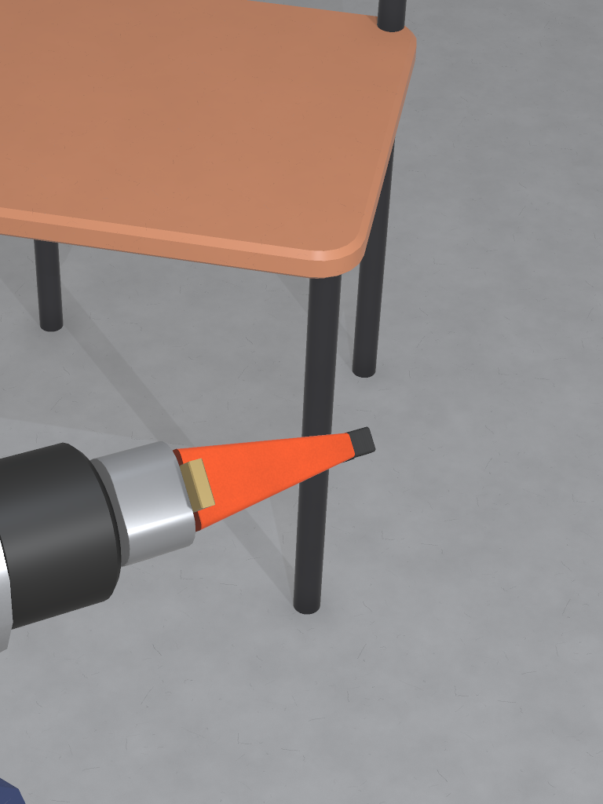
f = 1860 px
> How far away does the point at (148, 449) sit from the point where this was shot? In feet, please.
The camera is 2.3 feet from the point at (148, 449).
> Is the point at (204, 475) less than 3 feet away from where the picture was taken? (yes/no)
Yes
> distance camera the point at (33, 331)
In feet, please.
The depth is 7.3 feet.
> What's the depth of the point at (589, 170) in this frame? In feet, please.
About 8.3 feet from the camera.
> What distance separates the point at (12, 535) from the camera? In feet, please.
The depth is 2.2 feet.
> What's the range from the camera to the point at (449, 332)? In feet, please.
7.4 feet or so.
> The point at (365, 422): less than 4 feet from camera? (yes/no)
No
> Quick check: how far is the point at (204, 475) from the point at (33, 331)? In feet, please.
5.1 feet or so.
